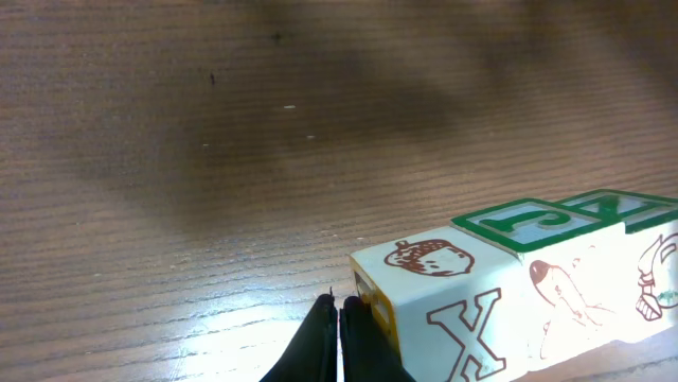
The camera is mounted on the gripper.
Q: Is the face block located at <646, 264> within a radius of 10 centimetres around the gripper fingertips?
A. Yes B. No
A: A
Q: Which direction, left or right, aligns the end effector with the whitish block located at <558, 238>?
A. right B. left
A: A
Q: camera view, up or down, to get the fingers pointed at the whitish block located at <558, 238>
A. up B. down
A: A
Q: Along the gripper's axis, how far is the whitish block located at <558, 238> ahead of the jaws?
A: 0.5 centimetres.
